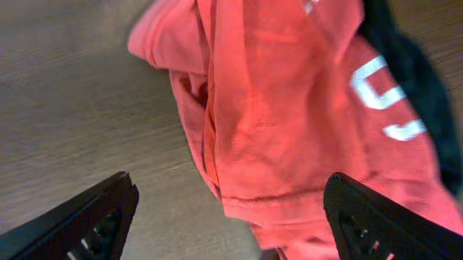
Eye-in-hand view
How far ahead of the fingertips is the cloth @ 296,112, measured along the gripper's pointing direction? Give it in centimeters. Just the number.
6.6
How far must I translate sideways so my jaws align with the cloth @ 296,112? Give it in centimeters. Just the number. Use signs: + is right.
4.2
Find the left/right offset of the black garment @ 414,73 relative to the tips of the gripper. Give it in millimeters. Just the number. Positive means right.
118
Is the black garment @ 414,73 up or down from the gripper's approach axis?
up
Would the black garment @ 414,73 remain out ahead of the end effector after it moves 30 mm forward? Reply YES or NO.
YES.
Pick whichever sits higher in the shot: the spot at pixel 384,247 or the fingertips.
The fingertips.
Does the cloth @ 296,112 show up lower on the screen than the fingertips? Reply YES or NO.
NO.
